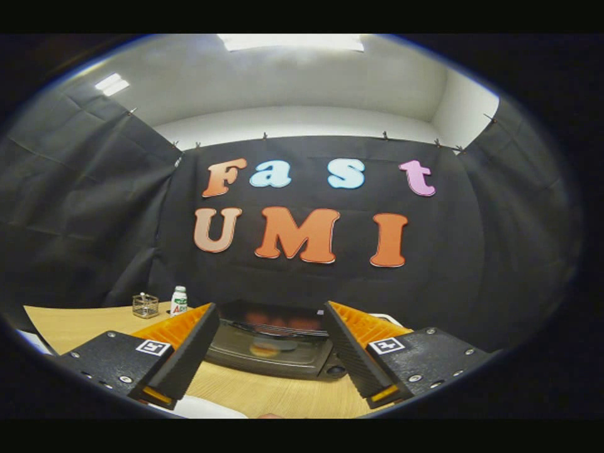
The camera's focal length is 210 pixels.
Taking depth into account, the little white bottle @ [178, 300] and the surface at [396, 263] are 85 centimetres apart.
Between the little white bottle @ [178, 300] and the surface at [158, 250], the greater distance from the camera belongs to the surface at [158, 250].
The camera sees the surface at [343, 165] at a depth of 93 centimetres.
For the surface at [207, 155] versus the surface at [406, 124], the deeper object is the surface at [406, 124].
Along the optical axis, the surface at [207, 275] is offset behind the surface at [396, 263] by 13 centimetres.
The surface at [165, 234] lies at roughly 102 centimetres from the camera.
